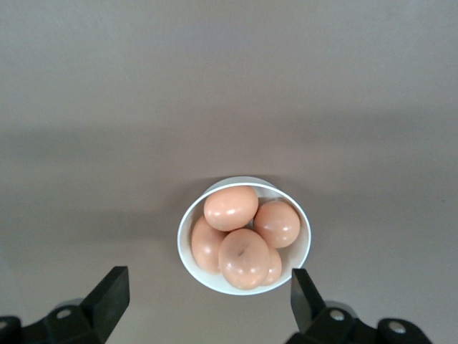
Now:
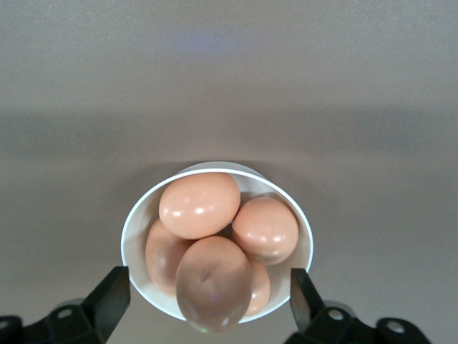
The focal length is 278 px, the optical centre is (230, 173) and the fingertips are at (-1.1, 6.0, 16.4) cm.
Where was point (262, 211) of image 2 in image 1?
[274, 211]
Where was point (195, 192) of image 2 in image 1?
[228, 199]
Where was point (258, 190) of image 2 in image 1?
[270, 196]
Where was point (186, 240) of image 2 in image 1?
[223, 232]
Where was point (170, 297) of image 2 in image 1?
[211, 273]
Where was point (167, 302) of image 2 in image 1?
[209, 277]
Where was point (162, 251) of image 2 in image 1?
[205, 241]
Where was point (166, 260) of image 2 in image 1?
[208, 247]
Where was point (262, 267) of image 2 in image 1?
[275, 250]
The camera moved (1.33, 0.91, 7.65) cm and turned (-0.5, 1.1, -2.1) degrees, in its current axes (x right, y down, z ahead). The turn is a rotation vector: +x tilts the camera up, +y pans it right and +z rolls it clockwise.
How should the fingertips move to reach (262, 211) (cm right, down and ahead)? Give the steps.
In image 1: (274, 211)
Lens distortion: small
Corrected for the turn = (274, 211) rotated by (0.5, -1.1, 2.1) degrees = (267, 210)
Parallax in x = 267 - 262 = 5 px, too small to triangulate
Estimated depth ≈ 17.4 cm
Right of the camera = (x - centre x) · depth / focal length = (262 - 230) · 17.4 / 278 = 2.0 cm
Down from the camera = (y - centre y) · depth / focal length = (211 - 173) · 17.4 / 278 = 2.4 cm
Offset = (right, down, depth) - fingertips = (2.0, 2.4, 17.4) - (-1.1, 6.0, 16.4) = (3.1, -3.6, 1.0) cm
Between the fingers? no
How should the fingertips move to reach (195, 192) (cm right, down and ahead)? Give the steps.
In image 1: (228, 199)
Lens distortion: small
Corrected for the turn = (228, 199) rotated by (0.5, -1.1, 2.1) degrees = (222, 196)
Parallax in x = 222 - 195 = 27 px
Pixels from centre = 222 - 230 = -8 px
Depth = (focal length · move right - pixels from centre · move ahead) / parallax = (278 · 1.33 - (-8) · 7.65) / 27 = (369.74 - (-61.2)) / 27 = 430.94 / 27 = 16.0 cm
Right of the camera = (x - centre x) · depth / focal length = (195 - 230) · 16.0 / 278 = -2.0 cm
Down from the camera = (y - centre y) · depth / focal length = (192 - 173) · 16.0 / 278 = 1.1 cm
Offset = (right, down, depth) - fingertips = (-2.0, 1.1, 16.0) - (-1.1, 6.0, 16.4) = (-0.9, -4.9, -0.4) cm
Between the fingers? no
